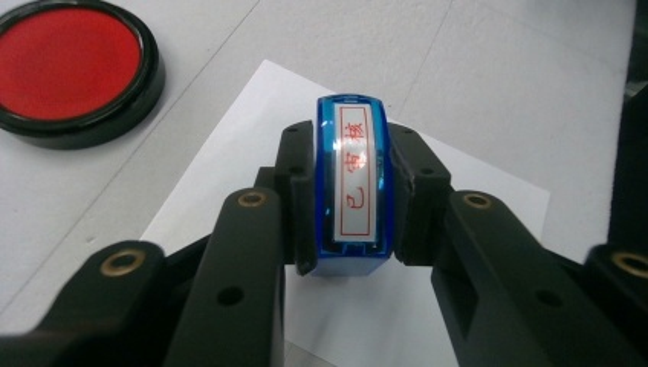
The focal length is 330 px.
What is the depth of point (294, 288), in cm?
12.4
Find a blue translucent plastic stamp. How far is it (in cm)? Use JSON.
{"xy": [353, 196], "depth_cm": 8.3}
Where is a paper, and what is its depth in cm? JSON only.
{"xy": [366, 321], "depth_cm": 12.3}
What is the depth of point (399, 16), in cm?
18.2
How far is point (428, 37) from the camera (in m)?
0.18
